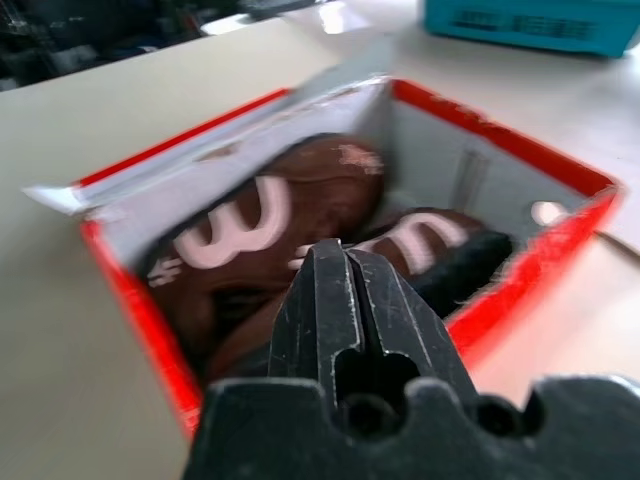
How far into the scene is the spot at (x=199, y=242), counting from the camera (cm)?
Roughly 21.6 cm
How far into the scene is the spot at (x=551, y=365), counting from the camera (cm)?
Roughly 20.0 cm
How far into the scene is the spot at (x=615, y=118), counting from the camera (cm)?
Roughly 35.1 cm
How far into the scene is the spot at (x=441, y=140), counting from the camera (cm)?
Roughly 24.4 cm
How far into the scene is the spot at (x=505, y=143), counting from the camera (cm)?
Roughly 20.9 cm
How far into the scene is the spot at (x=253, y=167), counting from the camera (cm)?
Roughly 23.6 cm
